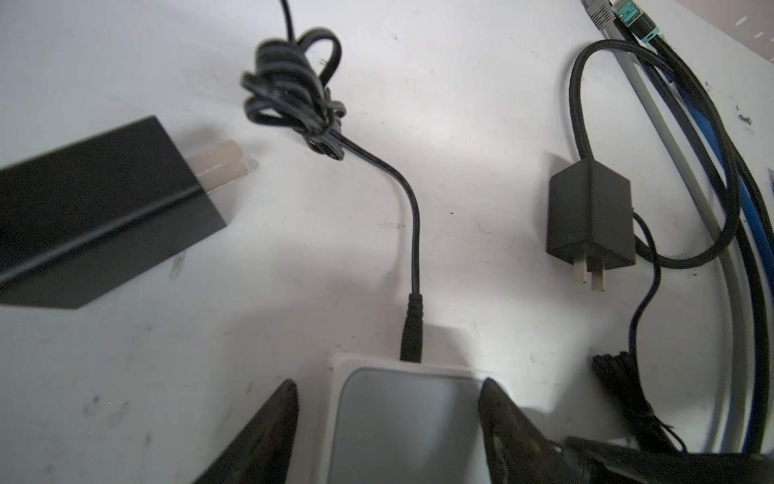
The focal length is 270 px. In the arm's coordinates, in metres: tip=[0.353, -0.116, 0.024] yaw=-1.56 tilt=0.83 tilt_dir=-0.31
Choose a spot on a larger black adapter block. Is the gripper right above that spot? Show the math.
Larger black adapter block: pixel (95, 210)
Where the gripper would land: (382, 393)
Error right in the image ~ -0.082 m
Error up in the image ~ 0.046 m
Image right, in the arm's axes = (cos(yaw), sin(yaw)) = (cos(-1.56), sin(-1.56)) = (0.011, -1.000)
Image up, in the arm's axes = (-sin(yaw), cos(yaw)) = (1.000, 0.011)
Move = error right * image right + error up * image up = -0.082 * (0.011, -1.000) + 0.046 * (1.000, 0.011) = (0.045, 0.083) m
Target = tip + move = (0.353, -0.116) + (0.045, 0.083) = (0.398, -0.033) m
Distance to move = sqrt(0.045**2 + 0.083**2) = 0.094 m
Lined up (within 0.02 m)? 0.094 >= 0.02, so no
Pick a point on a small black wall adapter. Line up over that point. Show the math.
Small black wall adapter: pixel (591, 218)
Where the gripper would land: (382, 393)
Error right in the image ~ 0.108 m
Error up in the image ~ 0.069 m
Image right, in the arm's axes = (cos(yaw), sin(yaw)) = (cos(-1.56), sin(-1.56)) = (0.011, -1.000)
Image up, in the arm's axes = (-sin(yaw), cos(yaw)) = (1.000, 0.011)
Move = error right * image right + error up * image up = 0.108 * (0.011, -1.000) + 0.069 * (1.000, 0.011) = (0.070, -0.107) m
Target = tip + move = (0.353, -0.116) + (0.070, -0.107) = (0.423, -0.223) m
Distance to move = sqrt(0.070**2 + (-0.107)**2) = 0.128 m
Lined up before the move (within 0.02 m)? 0.128 >= 0.02, so no
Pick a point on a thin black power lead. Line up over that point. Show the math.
Thin black power lead: pixel (414, 269)
Where the gripper would land: (382, 393)
Error right in the image ~ 0.018 m
Error up in the image ~ 0.044 m
Image right, in the arm's axes = (cos(yaw), sin(yaw)) = (cos(-1.56), sin(-1.56)) = (0.011, -1.000)
Image up, in the arm's axes = (-sin(yaw), cos(yaw)) = (1.000, 0.011)
Move = error right * image right + error up * image up = 0.018 * (0.011, -1.000) + 0.044 * (1.000, 0.011) = (0.044, -0.018) m
Target = tip + move = (0.353, -0.116) + (0.044, -0.018) = (0.397, -0.134) m
Distance to move = sqrt(0.044**2 + (-0.018)**2) = 0.048 m
Lined up before the move (within 0.02 m)? 0.048 >= 0.02, so no
